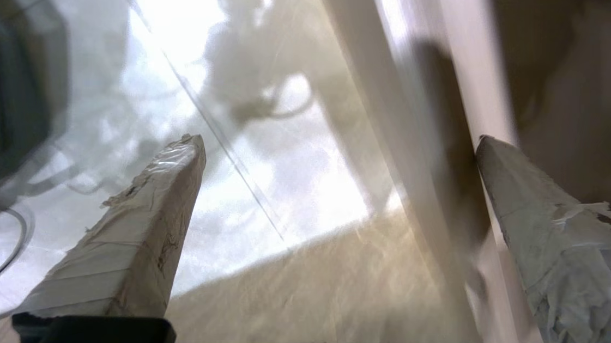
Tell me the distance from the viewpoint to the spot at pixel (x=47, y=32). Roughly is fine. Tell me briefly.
The depth is 50 cm.
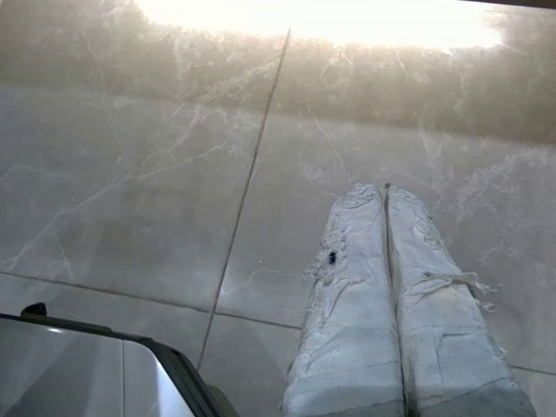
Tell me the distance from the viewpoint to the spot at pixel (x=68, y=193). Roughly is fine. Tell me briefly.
The depth is 79 cm.
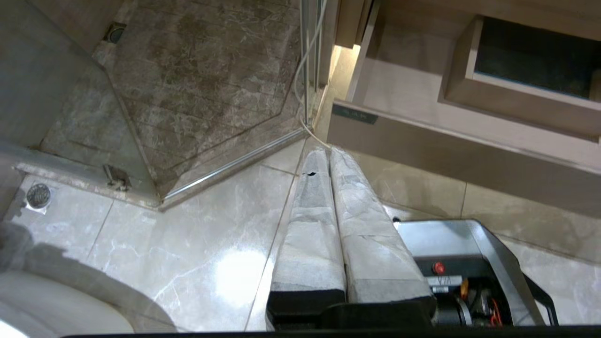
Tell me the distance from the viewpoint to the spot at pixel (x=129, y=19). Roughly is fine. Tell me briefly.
The depth is 120 cm.
